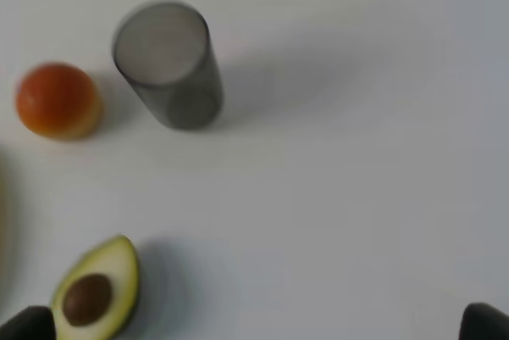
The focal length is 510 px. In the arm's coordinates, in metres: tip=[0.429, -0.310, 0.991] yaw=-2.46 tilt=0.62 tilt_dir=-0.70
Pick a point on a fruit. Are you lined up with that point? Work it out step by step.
Fruit: at (58, 101)
Where the gripper would land if lowered vertically: (291, 308)
Gap right in the picture ≈ -0.174 m
Gap up in the picture ≈ 0.160 m
Picture right, in the arm's axes = (cos(yaw), sin(yaw)) = (cos(-2.46), sin(-2.46)) = (-0.777, -0.630)
Picture up, in the arm's axes = (-sin(yaw), cos(yaw)) = (0.630, -0.777)
Move = gap right × picture right + gap up × picture up = -0.174 × (-0.777, -0.630) + 0.160 × (0.630, -0.777) = (0.236, -0.015) m
Target = tip + move = (0.429, -0.310) + (0.236, -0.015) = (0.665, -0.325) m
Length of the move = √(0.236² + (-0.015)²) = 0.236 m
Lined up (within 0.02 m)? 0.236 ≥ 0.02, so no
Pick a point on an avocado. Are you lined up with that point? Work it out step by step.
Avocado: at (94, 302)
Where the gripper would land if lowered vertically: (291, 308)
Gap right in the picture ≈ -0.134 m
Gap up in the picture ≈ 0.006 m
Picture right, in the arm's axes = (cos(yaw), sin(yaw)) = (cos(-2.46), sin(-2.46)) = (-0.777, -0.630)
Picture up, in the arm's axes = (-sin(yaw), cos(yaw)) = (0.630, -0.777)
Move = gap right × picture right + gap up × picture up = -0.134 × (-0.777, -0.630) + 0.006 × (0.630, -0.777) = (0.108, 0.080) m
Target = tip + move = (0.429, -0.310) + (0.108, 0.080) = (0.537, -0.230) m
Length of the move = √(0.108² + 0.080²) = 0.134 m
Lined up (within 0.02 m)? 0.134 ≥ 0.02, so no
